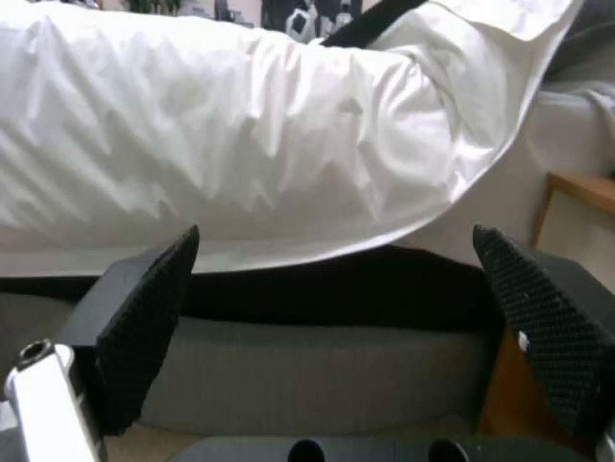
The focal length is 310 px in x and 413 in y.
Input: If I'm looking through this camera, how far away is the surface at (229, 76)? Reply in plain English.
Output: The range from the camera to the surface at (229, 76) is 38.4 centimetres.
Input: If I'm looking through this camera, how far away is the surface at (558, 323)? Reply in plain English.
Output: The range from the camera to the surface at (558, 323) is 8.1 centimetres.
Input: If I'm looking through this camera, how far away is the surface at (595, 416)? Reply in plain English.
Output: The range from the camera to the surface at (595, 416) is 7.4 centimetres.
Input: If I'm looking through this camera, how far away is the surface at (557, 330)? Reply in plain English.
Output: The range from the camera to the surface at (557, 330) is 8.1 centimetres.
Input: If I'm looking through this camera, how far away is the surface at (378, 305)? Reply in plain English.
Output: The range from the camera to the surface at (378, 305) is 51.8 centimetres.
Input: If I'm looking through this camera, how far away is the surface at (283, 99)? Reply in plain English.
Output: The range from the camera to the surface at (283, 99) is 37.5 centimetres.
